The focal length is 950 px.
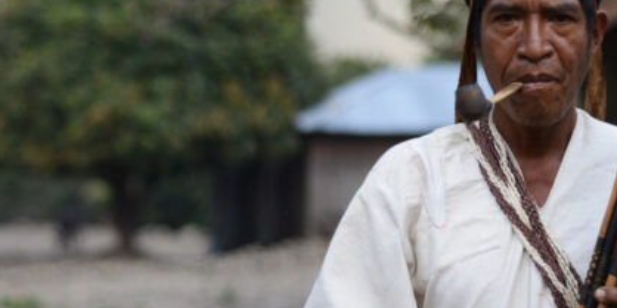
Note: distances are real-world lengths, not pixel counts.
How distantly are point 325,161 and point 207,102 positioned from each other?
354 centimetres

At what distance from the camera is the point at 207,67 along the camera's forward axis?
16541 millimetres

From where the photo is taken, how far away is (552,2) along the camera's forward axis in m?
1.58

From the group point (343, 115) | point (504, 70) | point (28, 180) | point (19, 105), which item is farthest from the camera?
point (28, 180)

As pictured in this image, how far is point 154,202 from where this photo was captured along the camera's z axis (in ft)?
92.6

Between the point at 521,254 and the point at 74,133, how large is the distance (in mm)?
14446

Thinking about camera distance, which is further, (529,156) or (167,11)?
(167,11)

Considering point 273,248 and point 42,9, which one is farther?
point 273,248

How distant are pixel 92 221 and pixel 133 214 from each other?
13762 millimetres

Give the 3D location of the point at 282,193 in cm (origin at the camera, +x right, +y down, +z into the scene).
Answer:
(-56, 86, 2057)

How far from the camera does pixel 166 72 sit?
1634cm

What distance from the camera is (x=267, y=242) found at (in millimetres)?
20460

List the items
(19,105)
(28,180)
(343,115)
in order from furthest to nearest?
(28,180), (343,115), (19,105)

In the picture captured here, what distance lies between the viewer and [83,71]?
51.9 ft

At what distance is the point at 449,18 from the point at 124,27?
9812 mm

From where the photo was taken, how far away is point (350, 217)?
1.64m

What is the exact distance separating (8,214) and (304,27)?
1700 centimetres

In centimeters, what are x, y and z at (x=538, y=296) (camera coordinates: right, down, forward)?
(37, 23, 155)

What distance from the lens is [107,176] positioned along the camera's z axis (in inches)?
690

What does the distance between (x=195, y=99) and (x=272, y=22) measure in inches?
82.8

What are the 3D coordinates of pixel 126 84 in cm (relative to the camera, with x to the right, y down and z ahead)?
(-306, -116, 1585)

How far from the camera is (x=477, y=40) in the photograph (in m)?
1.71

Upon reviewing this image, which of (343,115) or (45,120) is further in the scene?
(343,115)
